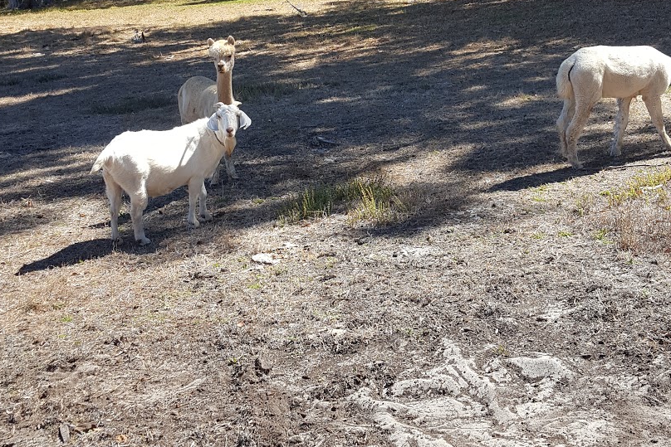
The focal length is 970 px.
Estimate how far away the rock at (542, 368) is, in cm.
514.1
